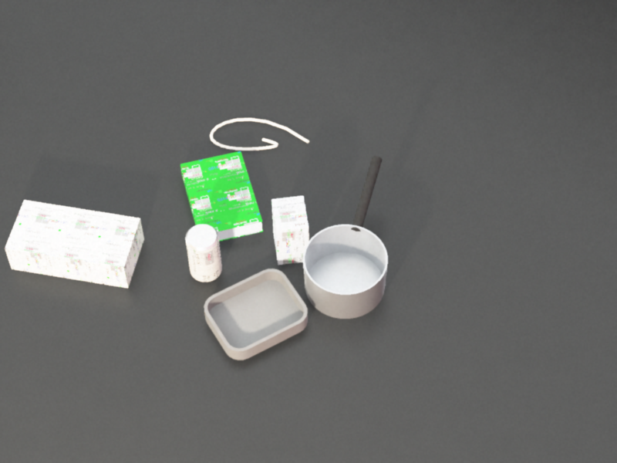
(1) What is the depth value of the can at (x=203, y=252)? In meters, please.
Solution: Roughly 2.76 metres.
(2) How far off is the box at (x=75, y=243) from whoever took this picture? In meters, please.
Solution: Roughly 2.82 metres.
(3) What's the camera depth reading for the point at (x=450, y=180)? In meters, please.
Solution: Roughly 3.00 metres.
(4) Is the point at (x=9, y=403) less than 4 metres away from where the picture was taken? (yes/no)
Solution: Yes.
